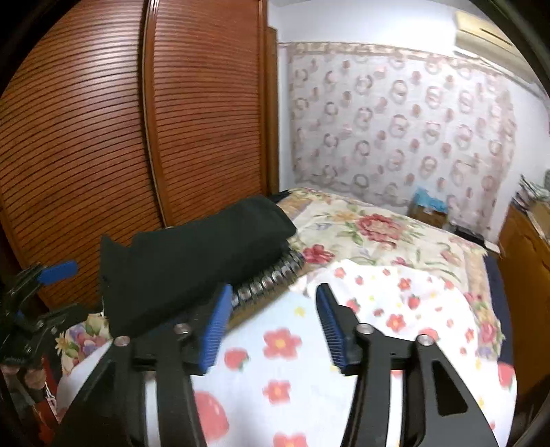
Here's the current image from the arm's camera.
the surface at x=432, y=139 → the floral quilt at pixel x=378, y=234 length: 1.10 m
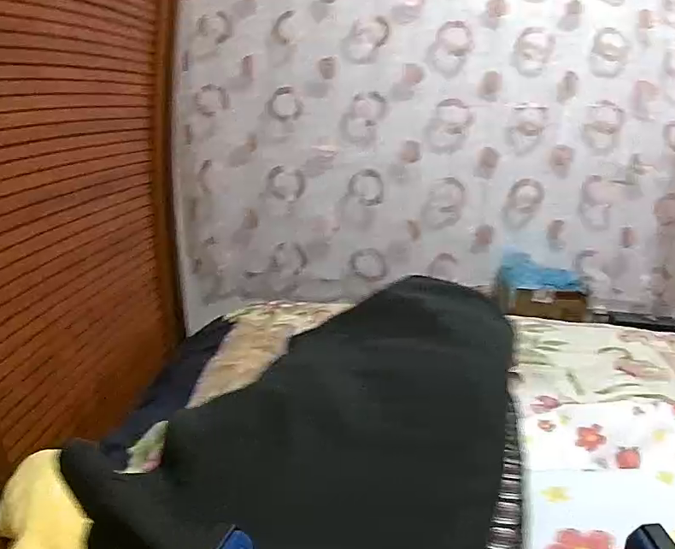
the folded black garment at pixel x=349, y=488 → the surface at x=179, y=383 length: 0.86 m
